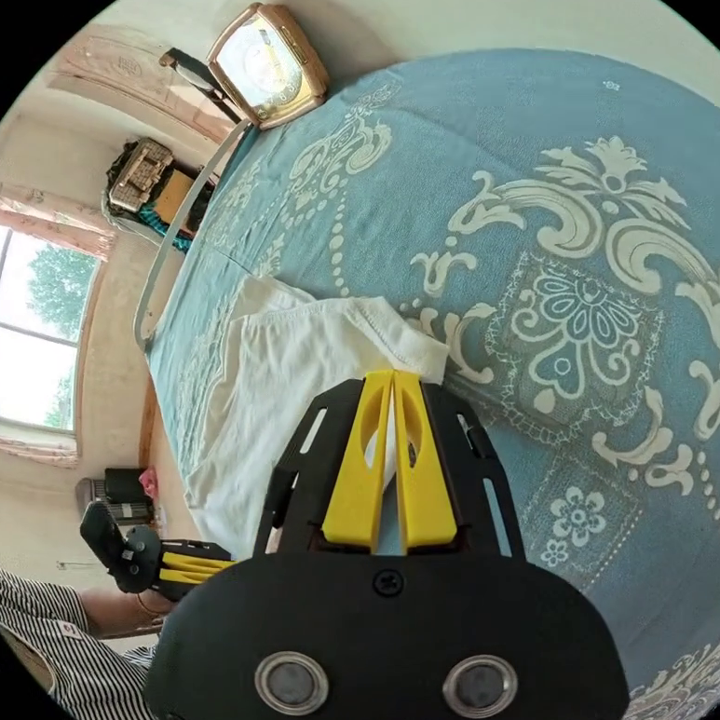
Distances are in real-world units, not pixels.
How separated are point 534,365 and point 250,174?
38.50 inches

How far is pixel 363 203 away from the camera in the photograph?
1.110 ft

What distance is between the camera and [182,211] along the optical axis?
0.800m

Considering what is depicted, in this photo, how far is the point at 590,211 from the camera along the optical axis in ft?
0.525

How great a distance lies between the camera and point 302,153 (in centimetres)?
52.8

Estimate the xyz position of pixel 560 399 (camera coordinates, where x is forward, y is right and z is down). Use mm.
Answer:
(156, 149, 27)

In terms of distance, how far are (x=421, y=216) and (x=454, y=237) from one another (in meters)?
0.056

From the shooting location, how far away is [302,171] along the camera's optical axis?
490 millimetres

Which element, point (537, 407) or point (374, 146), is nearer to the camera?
point (537, 407)

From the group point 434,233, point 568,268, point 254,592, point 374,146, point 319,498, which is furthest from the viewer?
point 374,146

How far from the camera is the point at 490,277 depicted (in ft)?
0.693

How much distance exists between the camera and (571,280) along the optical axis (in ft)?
0.549

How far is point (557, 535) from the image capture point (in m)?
0.128

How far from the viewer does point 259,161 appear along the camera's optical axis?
0.711 m

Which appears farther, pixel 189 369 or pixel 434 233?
pixel 189 369

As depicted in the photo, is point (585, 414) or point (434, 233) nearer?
point (585, 414)

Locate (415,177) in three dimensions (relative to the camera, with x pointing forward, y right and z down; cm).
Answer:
(29.2, 6.7, -24.2)

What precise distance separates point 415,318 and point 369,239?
0.137 m

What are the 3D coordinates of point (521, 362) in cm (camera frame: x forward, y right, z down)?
(18.0, 12.6, 0.0)

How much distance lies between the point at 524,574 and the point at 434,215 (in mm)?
313

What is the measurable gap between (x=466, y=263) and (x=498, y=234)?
0.045 metres

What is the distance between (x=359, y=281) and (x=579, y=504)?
1.013ft

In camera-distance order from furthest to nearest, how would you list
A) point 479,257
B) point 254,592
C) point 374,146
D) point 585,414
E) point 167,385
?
point 167,385 → point 374,146 → point 479,257 → point 585,414 → point 254,592
